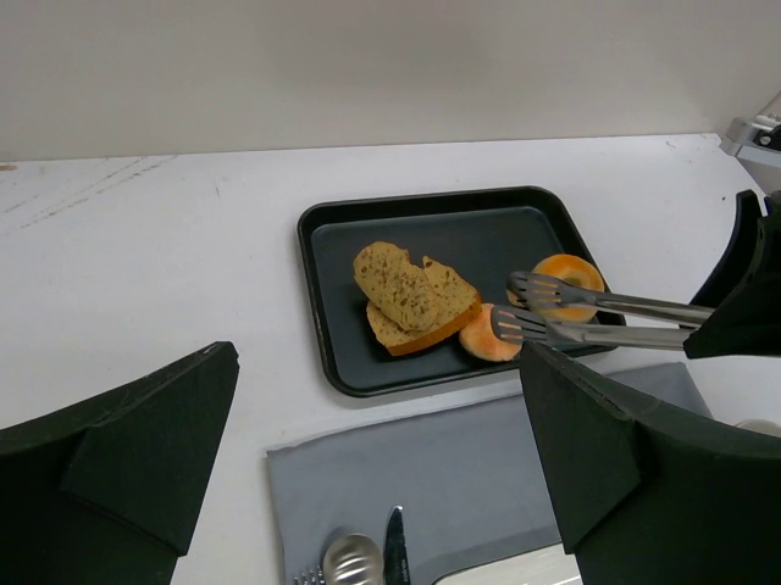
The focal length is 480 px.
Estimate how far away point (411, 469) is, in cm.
43.5
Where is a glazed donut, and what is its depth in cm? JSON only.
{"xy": [478, 340], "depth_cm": 48.8}
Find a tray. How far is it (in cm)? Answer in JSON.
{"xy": [494, 232], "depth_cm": 60.6}
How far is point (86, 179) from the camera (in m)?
0.554
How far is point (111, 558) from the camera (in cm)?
8.9
